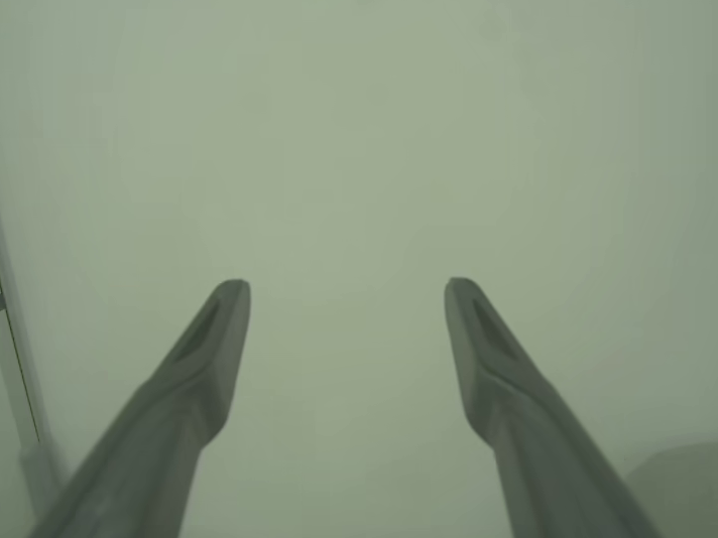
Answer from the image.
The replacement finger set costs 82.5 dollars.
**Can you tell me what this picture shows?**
Two grey gripper fingers reach in from the bottom in front of a plain, pale greenish surface, with a thin strip along the left edge and a rounded darker shape in the lower right corner.

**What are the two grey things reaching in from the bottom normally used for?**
Gripping and picking things up

**From where the camera stands, is the point at (539,459) or the point seen at (366,131) closer?**
the point at (539,459)

**In this image, which is closer: the point at (105,208) or the point at (652,442)?**
the point at (652,442)

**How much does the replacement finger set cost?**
82.5 dollars

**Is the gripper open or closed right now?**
The gripper is open.

